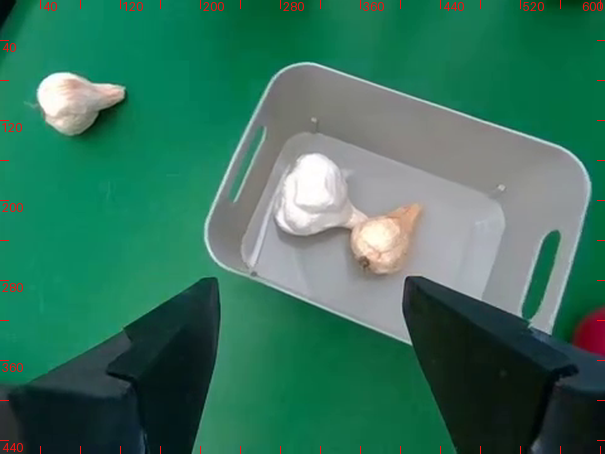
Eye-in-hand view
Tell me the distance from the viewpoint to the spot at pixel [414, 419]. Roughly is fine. 287 mm
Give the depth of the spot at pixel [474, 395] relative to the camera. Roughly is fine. 78 mm
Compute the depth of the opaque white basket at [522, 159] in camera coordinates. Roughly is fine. 264 mm
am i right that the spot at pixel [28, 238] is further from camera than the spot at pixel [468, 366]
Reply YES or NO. YES
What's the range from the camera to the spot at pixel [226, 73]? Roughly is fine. 343 mm
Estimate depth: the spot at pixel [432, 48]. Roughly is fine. 350 mm
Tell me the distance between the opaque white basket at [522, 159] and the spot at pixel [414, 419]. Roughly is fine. 187 mm
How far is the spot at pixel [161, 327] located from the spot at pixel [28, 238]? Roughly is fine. 306 mm
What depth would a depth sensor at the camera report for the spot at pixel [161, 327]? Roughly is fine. 74 mm
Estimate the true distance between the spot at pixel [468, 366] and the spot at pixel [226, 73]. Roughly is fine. 322 mm
